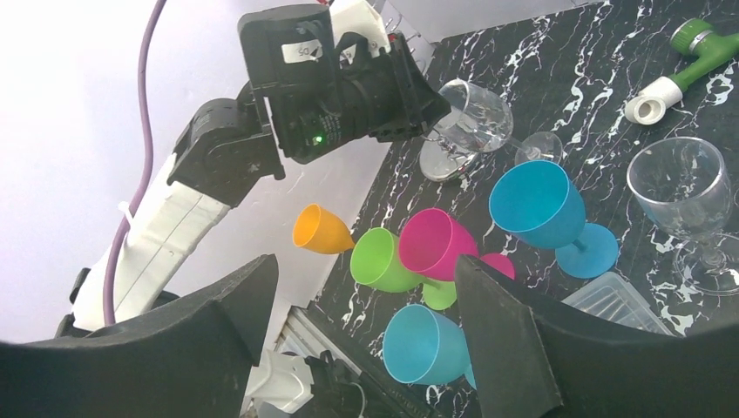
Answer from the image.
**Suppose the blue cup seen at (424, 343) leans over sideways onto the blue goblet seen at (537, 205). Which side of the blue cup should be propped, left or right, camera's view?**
Right.

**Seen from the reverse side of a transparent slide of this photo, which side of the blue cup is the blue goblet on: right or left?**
Left.

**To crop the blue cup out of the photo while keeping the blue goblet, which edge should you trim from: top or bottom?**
Bottom.

